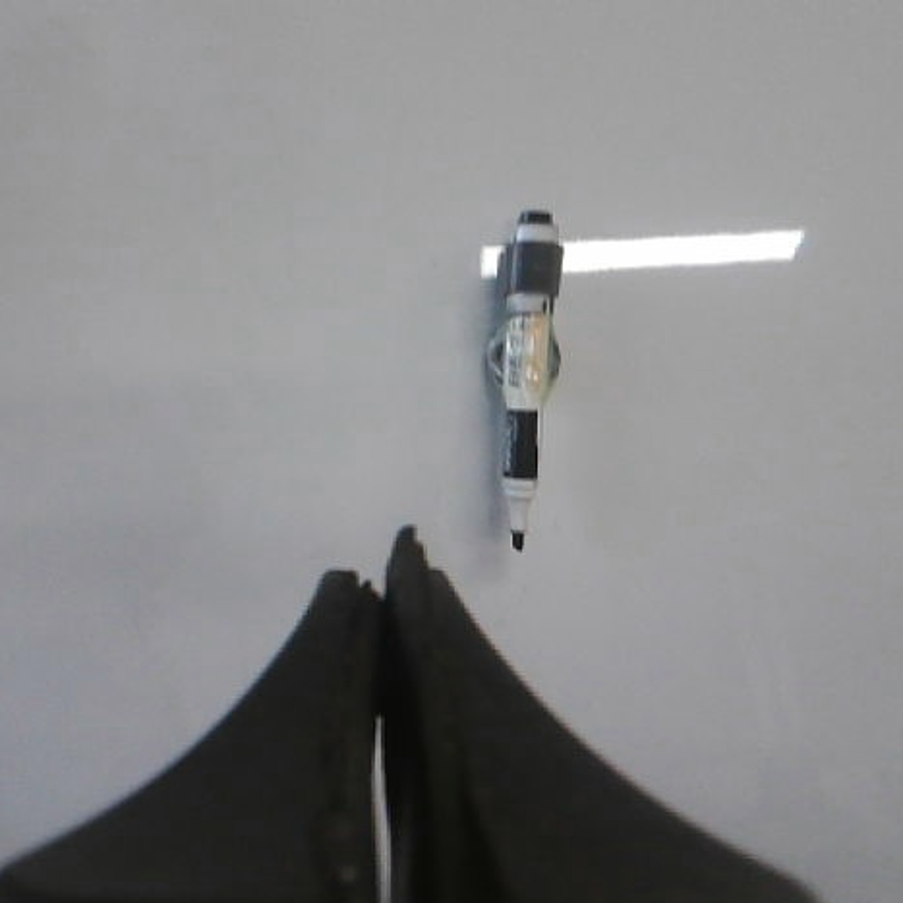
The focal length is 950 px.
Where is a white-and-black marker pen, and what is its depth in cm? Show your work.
Position in the image: (530, 262)
Edge pixels: (514, 548), (533, 212)
Span in the image = sqrt((533 - 514)**2 + (548 - 212)**2) = 337 px
Actual span ~ 14.0 cm
Depth = focal length * actual span / span in the image = 950 * 14.0 / 337 = 39.5 cm
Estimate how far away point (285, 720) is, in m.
0.078
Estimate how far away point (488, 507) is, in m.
0.409
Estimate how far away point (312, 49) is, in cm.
40.0
